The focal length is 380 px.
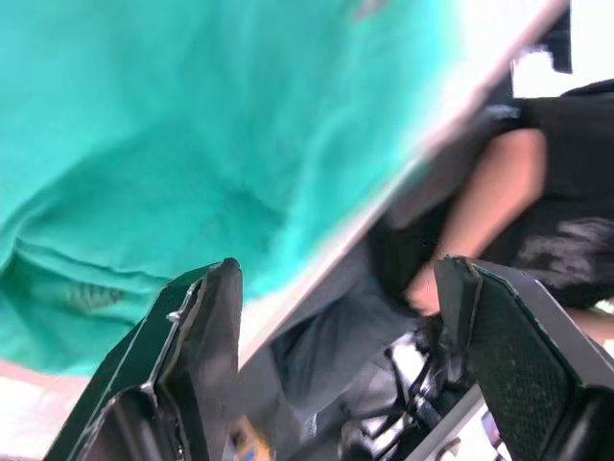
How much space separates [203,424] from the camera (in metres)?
0.07

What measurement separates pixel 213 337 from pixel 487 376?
0.06m

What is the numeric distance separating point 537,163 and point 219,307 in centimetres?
63.8

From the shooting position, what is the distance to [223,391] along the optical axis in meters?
0.08

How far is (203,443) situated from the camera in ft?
0.22

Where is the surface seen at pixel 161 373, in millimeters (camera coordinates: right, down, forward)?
(-23, 23, 59)

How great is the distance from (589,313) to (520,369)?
87.7 cm

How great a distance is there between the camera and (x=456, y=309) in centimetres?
9.0

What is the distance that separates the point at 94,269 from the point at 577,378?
0.526ft

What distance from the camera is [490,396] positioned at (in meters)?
0.08

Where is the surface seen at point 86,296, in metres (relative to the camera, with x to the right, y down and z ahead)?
(-0.094, 0.029, 0.160)

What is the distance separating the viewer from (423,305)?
731 millimetres

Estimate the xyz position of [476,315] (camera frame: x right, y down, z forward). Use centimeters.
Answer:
(4.0, 2.0, 8.6)

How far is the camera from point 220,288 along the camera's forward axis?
7.8 cm

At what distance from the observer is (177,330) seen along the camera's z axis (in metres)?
0.07

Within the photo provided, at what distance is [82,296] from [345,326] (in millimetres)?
684

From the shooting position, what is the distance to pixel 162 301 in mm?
74
